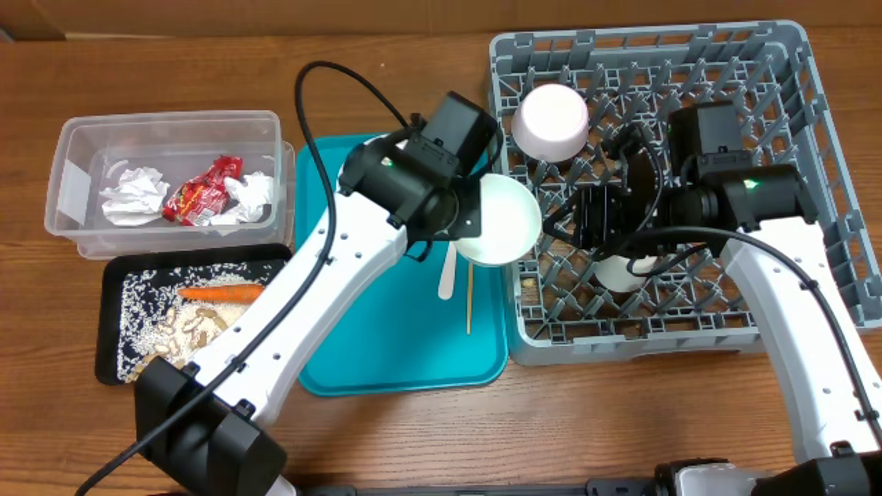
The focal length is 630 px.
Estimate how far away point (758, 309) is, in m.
0.490
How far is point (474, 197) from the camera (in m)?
0.663
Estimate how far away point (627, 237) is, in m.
0.648
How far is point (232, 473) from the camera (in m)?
0.402
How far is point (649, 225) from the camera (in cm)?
62.3
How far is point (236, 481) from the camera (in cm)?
40.5
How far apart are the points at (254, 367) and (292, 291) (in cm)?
5.8
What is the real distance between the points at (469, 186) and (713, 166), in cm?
23.7
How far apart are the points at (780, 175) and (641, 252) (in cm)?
18.5
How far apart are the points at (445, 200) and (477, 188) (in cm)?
15.9
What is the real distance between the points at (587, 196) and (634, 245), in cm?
7.1
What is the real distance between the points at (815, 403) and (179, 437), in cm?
44.3
